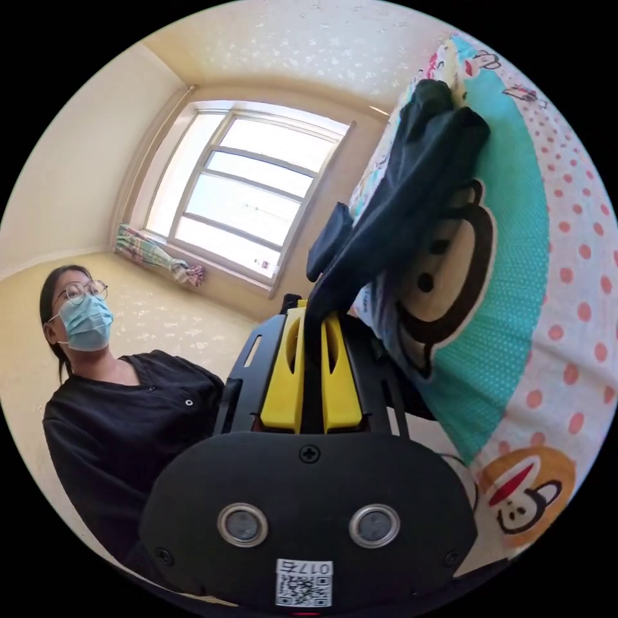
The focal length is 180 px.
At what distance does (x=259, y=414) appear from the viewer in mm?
61

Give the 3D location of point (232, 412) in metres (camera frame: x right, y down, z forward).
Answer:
(-0.031, 0.038, 0.062)

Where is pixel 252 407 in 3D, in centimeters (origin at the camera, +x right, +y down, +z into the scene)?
(-2.2, 3.5, 6.2)

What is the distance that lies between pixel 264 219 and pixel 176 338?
1313 millimetres

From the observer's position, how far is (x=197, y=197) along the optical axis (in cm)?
146.8

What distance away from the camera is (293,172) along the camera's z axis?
55.75 inches

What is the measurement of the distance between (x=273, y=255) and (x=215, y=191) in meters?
0.967

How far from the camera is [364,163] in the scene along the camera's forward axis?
1.176 meters

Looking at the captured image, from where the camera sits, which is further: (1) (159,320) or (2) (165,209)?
(2) (165,209)

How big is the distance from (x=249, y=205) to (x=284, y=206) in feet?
1.160

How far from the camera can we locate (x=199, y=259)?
1.501 meters

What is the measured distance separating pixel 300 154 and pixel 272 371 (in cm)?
205.1

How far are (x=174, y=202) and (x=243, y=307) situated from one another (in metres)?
1.535

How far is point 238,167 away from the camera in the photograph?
1382 millimetres

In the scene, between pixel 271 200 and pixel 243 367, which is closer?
pixel 243 367

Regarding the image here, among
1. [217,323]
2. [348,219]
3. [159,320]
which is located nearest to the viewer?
[348,219]

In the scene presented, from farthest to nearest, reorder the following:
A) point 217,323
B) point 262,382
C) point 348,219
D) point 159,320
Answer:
point 217,323 → point 159,320 → point 348,219 → point 262,382

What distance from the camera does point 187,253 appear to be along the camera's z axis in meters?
1.474

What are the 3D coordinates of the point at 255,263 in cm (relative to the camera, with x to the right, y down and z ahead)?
(-53.8, -52.3, 168.2)

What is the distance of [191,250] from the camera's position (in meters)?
1.595

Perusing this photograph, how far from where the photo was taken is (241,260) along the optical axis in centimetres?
168.4

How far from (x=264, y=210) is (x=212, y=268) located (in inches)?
29.29
